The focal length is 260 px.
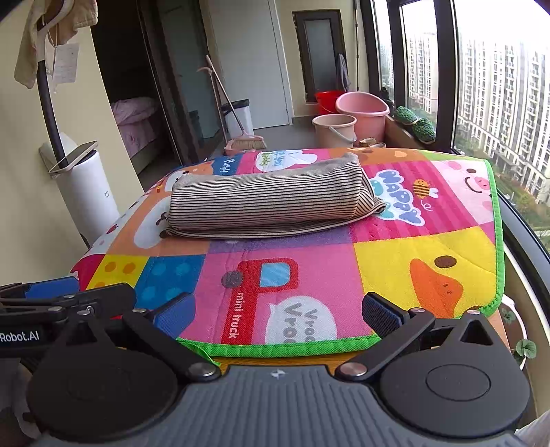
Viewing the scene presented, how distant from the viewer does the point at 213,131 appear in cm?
235.4

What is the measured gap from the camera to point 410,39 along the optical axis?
45.86 inches

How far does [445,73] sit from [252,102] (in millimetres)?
1873

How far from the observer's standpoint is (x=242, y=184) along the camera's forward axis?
0.35 metres

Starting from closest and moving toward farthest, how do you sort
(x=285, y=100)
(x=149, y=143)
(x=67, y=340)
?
(x=67, y=340)
(x=149, y=143)
(x=285, y=100)

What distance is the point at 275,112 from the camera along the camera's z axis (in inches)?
93.52

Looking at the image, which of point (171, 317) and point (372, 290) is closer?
point (171, 317)

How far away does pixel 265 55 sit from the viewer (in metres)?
2.00

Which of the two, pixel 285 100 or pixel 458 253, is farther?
pixel 285 100

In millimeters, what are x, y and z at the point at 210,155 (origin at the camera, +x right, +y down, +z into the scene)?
(-540, -637, 1997)

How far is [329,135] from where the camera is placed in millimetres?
1512

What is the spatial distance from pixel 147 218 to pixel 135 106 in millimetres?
1769

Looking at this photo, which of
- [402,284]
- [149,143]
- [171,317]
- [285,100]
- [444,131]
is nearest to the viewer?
[171,317]

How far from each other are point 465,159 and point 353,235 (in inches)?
13.06

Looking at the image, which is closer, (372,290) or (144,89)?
(372,290)

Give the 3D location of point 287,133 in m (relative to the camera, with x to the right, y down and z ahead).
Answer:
(0.098, -0.915, 2.233)

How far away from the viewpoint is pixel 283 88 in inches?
87.16

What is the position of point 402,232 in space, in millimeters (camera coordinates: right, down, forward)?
(167, -2, 313)

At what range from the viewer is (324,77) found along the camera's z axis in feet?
6.99

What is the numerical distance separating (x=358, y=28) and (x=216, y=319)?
2.62 meters

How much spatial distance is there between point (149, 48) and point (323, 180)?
1652 millimetres

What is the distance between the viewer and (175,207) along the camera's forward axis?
1.150ft

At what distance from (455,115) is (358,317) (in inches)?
49.90
